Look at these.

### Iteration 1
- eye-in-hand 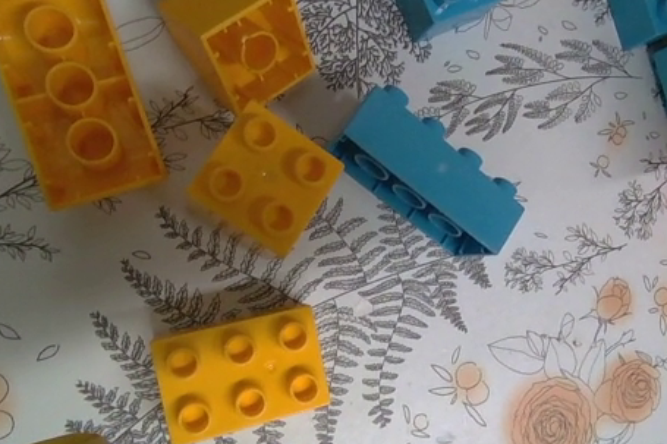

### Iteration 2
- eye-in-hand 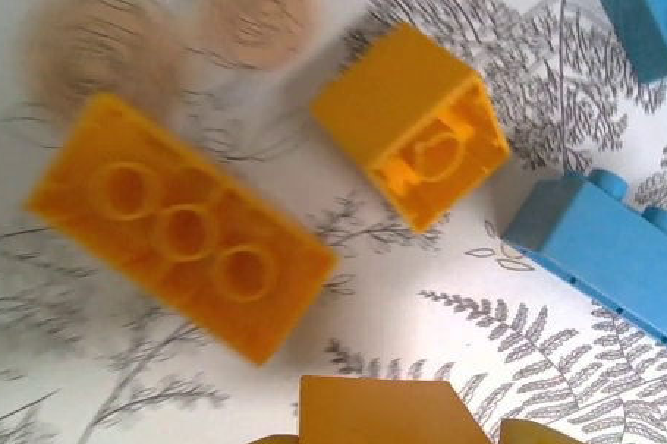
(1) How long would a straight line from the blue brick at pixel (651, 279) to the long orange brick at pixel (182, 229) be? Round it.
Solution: 0.11m
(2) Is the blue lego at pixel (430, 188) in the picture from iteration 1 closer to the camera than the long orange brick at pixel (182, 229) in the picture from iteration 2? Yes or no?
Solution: no
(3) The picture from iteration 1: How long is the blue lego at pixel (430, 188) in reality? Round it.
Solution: 0.06m
